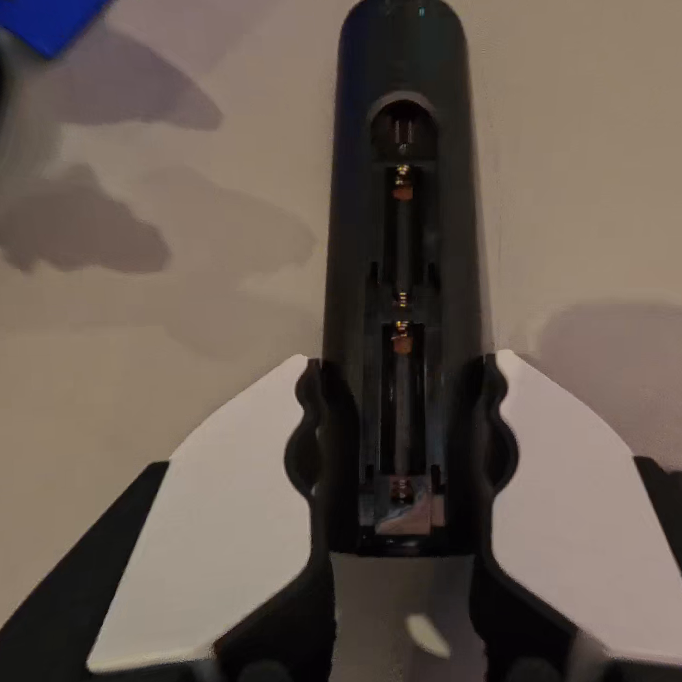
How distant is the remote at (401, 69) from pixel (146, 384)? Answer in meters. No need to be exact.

0.14 m

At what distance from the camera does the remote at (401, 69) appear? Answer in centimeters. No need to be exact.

17 cm

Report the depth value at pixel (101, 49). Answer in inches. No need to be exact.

11 in

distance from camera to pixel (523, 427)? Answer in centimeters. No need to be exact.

10 cm

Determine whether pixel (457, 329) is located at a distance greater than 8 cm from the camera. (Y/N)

Y

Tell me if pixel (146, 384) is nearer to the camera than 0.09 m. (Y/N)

N

